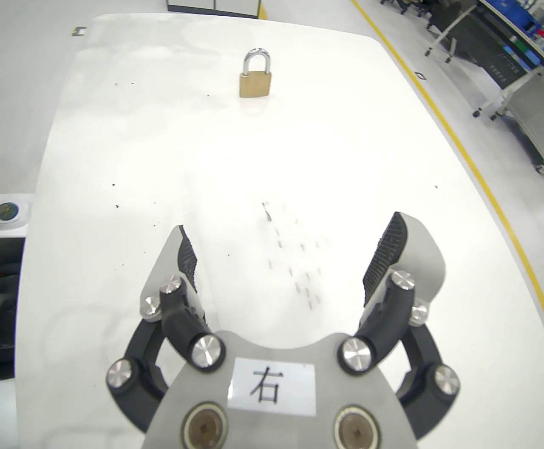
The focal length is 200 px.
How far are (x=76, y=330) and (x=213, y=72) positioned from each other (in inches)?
14.42

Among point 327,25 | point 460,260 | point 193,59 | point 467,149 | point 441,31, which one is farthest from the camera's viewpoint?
point 441,31

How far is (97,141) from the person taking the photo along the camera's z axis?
229mm

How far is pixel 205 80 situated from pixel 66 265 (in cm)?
29.7

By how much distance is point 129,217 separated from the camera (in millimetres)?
200

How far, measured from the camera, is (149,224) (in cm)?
20.1

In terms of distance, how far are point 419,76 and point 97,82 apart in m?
2.690

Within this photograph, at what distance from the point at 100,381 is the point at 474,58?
330.0 cm

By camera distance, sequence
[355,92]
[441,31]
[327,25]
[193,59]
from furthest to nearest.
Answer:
[441,31] → [327,25] → [355,92] → [193,59]

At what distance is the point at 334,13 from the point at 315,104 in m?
2.772

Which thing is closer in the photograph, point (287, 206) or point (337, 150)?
point (287, 206)

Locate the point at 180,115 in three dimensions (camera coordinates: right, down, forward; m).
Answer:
(-0.126, -0.128, 0.266)

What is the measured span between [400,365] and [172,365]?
21.1 cm

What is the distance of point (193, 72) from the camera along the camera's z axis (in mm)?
306

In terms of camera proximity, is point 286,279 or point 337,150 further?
point 337,150

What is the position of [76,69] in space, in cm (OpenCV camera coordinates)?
(-29.9, -21.2, 27.1)

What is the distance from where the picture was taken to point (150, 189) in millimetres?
216

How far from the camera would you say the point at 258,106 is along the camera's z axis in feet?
0.980

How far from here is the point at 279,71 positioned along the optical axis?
0.344 m

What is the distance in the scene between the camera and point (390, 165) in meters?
0.299

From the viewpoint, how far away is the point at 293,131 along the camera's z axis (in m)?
0.290

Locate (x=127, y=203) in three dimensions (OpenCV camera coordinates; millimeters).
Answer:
(-155, -7, 205)

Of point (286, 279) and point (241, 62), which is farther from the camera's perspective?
point (241, 62)
